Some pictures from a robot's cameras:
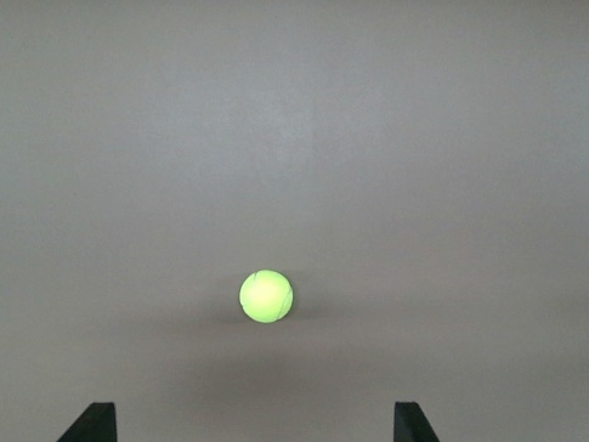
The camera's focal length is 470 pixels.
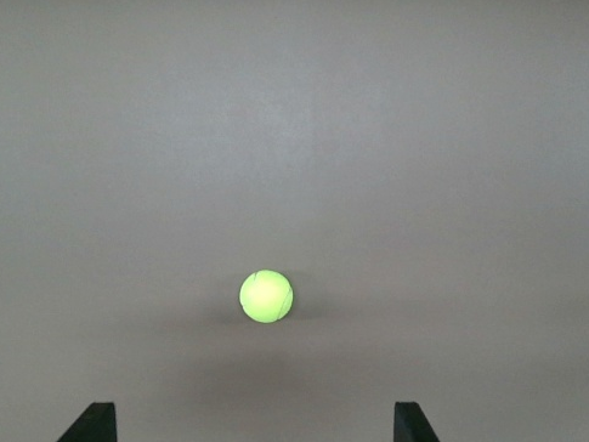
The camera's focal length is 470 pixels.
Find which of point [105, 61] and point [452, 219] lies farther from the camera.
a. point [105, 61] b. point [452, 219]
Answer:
a. point [105, 61]
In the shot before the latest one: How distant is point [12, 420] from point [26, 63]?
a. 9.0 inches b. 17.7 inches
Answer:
b. 17.7 inches
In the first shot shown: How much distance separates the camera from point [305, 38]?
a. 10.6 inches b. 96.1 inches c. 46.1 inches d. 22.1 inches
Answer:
d. 22.1 inches
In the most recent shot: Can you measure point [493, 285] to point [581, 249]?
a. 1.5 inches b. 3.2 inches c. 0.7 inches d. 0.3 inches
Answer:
a. 1.5 inches
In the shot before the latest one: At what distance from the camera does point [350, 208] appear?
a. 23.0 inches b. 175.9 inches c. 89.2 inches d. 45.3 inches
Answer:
a. 23.0 inches
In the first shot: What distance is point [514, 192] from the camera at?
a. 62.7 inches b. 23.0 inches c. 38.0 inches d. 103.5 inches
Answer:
b. 23.0 inches
